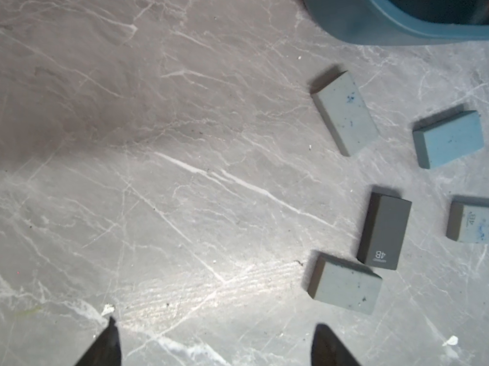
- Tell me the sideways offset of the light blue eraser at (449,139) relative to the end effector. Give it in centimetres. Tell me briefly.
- Probably 15.3 centimeters right.
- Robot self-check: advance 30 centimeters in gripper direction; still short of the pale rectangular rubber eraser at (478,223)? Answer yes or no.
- No.
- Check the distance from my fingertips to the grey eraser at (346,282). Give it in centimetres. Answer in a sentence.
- It's 14.3 centimeters.
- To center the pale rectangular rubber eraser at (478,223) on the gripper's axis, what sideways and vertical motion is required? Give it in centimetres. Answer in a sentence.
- You'd move 18.0 centimeters right and 5.1 centimeters down.
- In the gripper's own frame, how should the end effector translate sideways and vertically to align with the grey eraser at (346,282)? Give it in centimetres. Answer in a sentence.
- You'd move 8.2 centimeters right and 7.3 centimeters down.
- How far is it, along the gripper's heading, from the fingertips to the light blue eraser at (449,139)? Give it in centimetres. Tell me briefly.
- Something like 13.5 centimeters.
